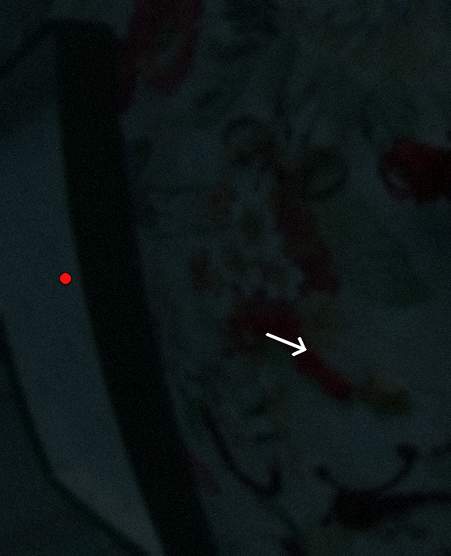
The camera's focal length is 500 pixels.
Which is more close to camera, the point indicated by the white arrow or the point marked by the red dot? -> For the point indicated by the white arrow versus the point marked by the red dot, closer to the camera is the point indicated by the white arrow.
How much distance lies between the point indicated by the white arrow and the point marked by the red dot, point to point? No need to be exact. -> The vector from the point indicated by the white arrow to the point marked by the red dot has a length of 8 inches.
